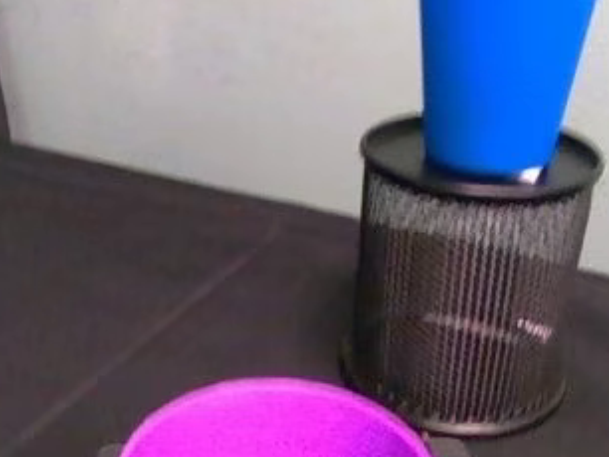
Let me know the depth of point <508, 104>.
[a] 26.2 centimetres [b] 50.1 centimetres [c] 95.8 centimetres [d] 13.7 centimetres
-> a
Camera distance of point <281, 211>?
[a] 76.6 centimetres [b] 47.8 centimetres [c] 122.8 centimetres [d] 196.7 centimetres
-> b
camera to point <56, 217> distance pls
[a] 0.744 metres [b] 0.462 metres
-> b
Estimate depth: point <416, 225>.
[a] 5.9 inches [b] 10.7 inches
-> b
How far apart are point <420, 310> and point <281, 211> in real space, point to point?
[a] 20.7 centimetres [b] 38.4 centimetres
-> a
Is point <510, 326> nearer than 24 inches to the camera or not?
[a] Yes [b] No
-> a
